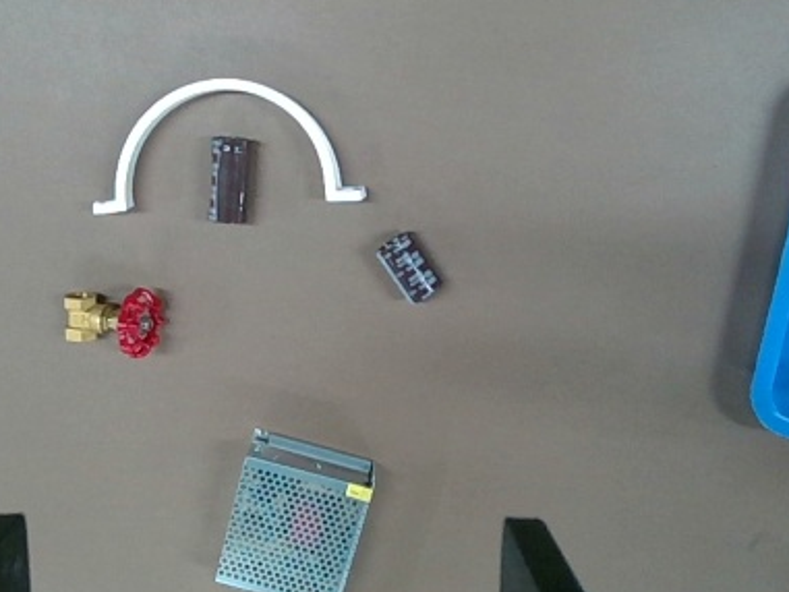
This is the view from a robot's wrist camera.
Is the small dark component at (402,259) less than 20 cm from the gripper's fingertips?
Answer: No
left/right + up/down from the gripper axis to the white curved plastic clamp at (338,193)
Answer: In the gripper frame, pointing the fingers straight at the white curved plastic clamp at (338,193) calls for a shift of 2.6 cm to the right and 7.3 cm up.
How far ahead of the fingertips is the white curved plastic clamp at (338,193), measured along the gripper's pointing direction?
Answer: The fingertips would come level with the white curved plastic clamp at (338,193) after a forward move of 41.7 cm.
